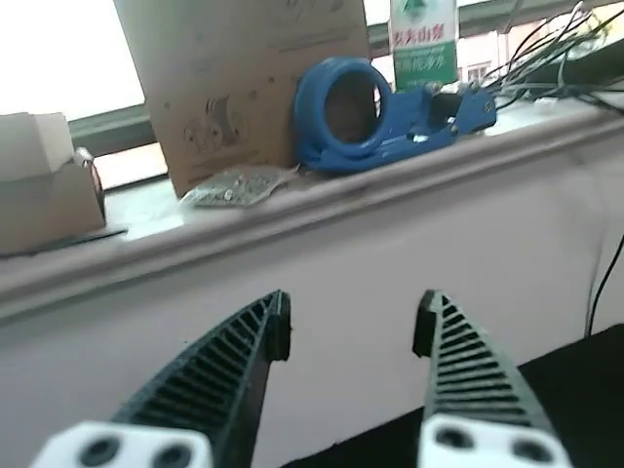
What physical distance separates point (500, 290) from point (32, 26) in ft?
2.328

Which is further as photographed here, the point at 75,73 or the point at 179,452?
the point at 75,73

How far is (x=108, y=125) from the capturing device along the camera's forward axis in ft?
2.063

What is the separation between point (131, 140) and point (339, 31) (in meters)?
0.365

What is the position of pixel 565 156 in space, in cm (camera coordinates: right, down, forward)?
(26.8, -8.6, 49.0)

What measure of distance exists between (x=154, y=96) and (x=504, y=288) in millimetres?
436

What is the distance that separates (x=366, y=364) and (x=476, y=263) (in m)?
0.170

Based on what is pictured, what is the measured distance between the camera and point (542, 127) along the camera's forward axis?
462 mm

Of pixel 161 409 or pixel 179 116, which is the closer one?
pixel 161 409

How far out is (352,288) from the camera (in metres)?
0.468

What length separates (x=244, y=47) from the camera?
420mm

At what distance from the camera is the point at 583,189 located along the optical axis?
1.683 ft

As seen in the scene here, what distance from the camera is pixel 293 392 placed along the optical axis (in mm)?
486

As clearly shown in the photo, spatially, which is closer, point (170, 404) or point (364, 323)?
point (170, 404)

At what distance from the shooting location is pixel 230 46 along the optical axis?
1.367 feet

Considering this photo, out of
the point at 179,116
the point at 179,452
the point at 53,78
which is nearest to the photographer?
the point at 179,452

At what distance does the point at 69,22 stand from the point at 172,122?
1.096 ft

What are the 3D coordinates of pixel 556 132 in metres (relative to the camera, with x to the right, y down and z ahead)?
(0.248, -0.109, 0.471)

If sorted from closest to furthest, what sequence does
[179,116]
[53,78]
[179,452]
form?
[179,452], [179,116], [53,78]

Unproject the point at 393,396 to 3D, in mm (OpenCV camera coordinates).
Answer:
(83, 193, 526)

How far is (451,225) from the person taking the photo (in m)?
0.479

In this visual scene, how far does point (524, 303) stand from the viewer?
54.2 cm

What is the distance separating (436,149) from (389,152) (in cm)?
5.2
